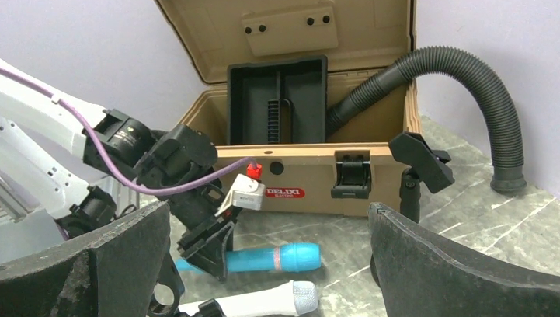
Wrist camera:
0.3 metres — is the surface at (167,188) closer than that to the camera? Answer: Nope
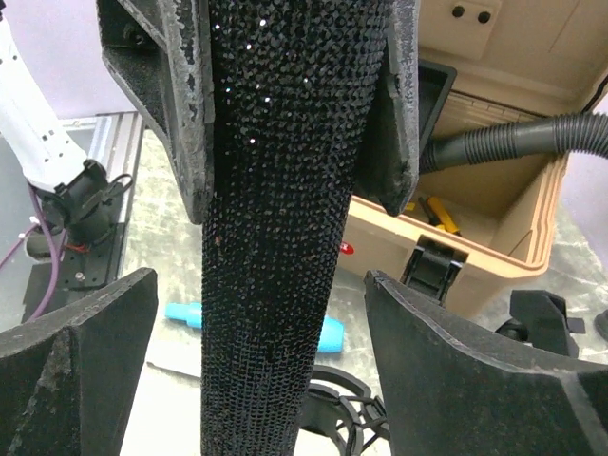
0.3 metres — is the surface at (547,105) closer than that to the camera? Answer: Nope
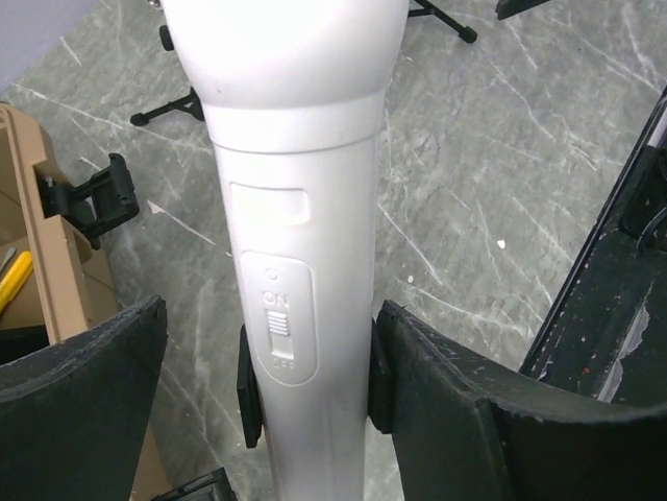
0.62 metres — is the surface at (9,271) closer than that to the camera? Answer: Yep
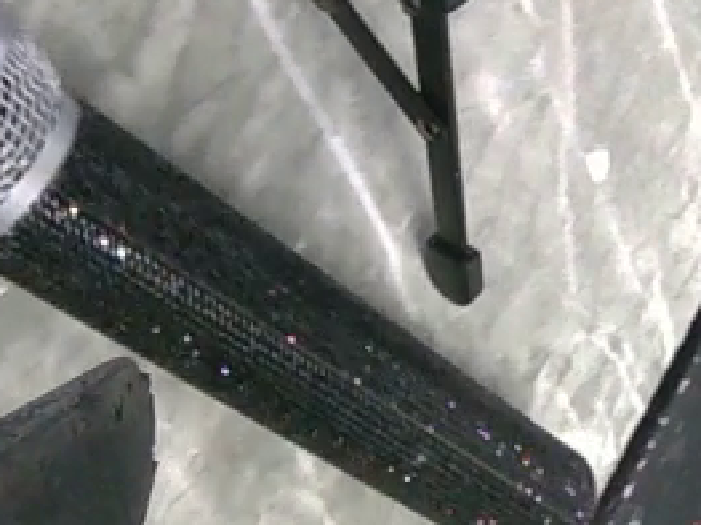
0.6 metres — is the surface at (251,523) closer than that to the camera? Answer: Yep
